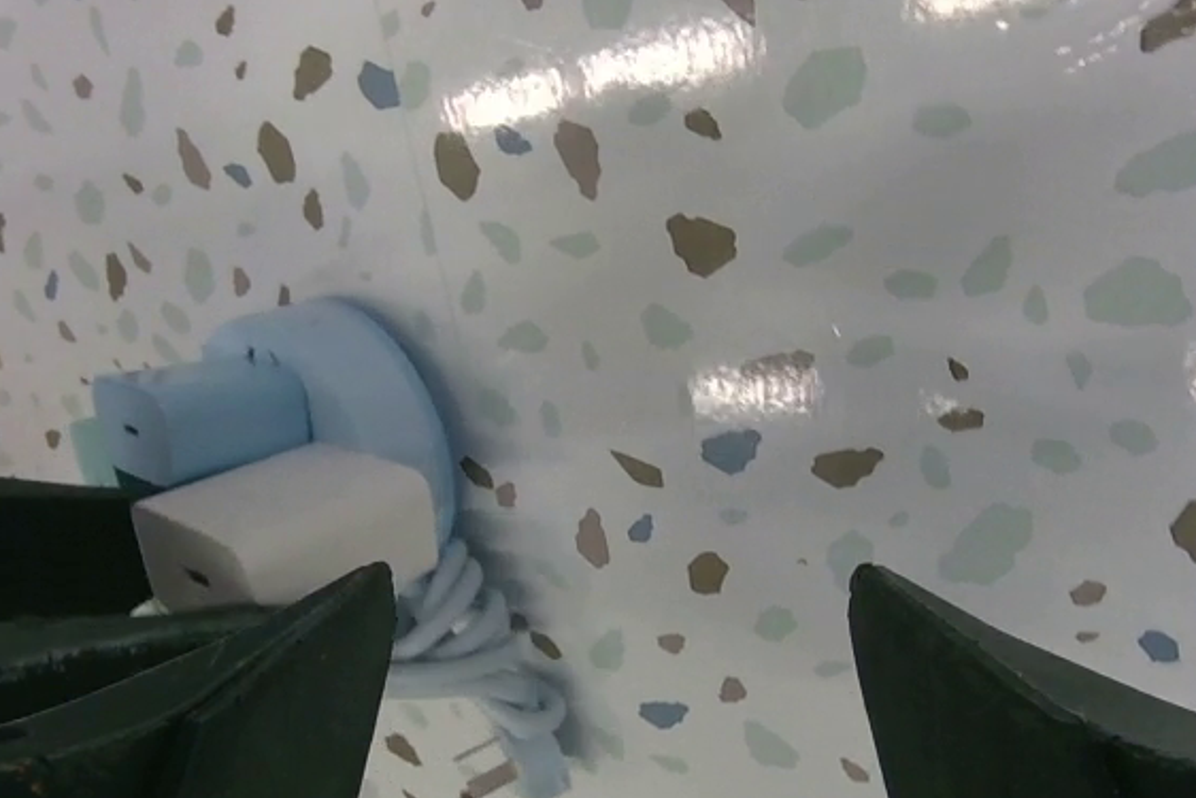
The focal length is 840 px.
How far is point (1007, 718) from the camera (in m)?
0.09
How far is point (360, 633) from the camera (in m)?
0.13
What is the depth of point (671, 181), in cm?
21.2
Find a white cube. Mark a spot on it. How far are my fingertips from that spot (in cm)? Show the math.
Where the fingertips would meet: at (619, 586), depth ≈ 14.9 cm
White cube: at (267, 530), depth ≈ 20.2 cm
Forward = object depth - fingertip depth = 20.2 - 14.9 = 5.3 cm
Right of the fingertips ≈ -8.6 cm
Down from the fingertips ≈ -0.7 cm
Total distance = √(forward² + right² + down²) = √(5.3² + (-8.6)² + (-0.7)²) = 10.1 cm
